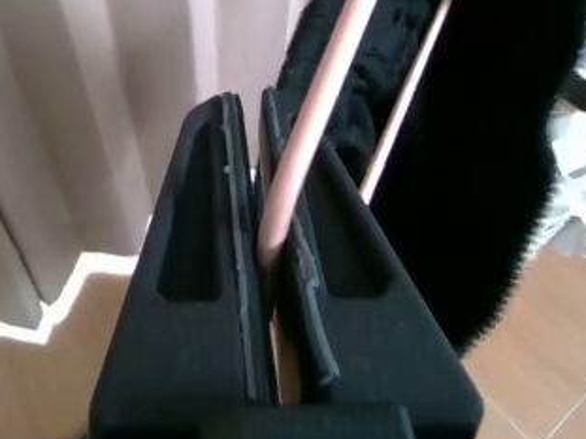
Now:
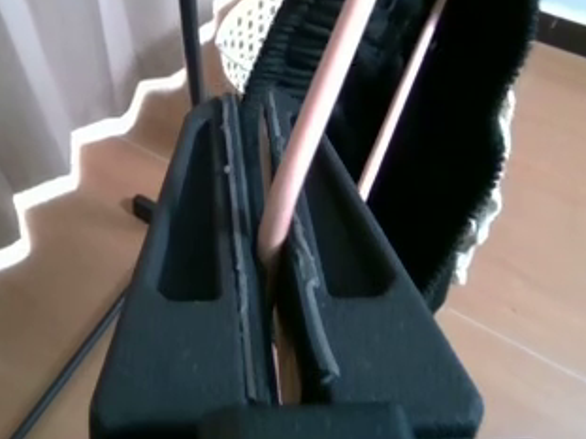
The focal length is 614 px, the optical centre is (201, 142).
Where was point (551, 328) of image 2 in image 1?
out of view
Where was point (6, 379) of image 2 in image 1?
[84, 368]
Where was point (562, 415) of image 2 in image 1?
out of view
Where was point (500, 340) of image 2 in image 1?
out of view
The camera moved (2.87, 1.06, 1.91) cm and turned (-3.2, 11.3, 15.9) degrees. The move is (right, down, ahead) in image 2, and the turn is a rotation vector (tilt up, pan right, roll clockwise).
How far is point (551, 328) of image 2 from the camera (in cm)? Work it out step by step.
Same point in image 1: out of view, so can't triangulate
Depth by eye ~ 120.8 cm
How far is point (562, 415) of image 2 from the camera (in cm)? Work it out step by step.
Same point in image 1: out of view, so can't triangulate
Depth by eye ~ 109.7 cm
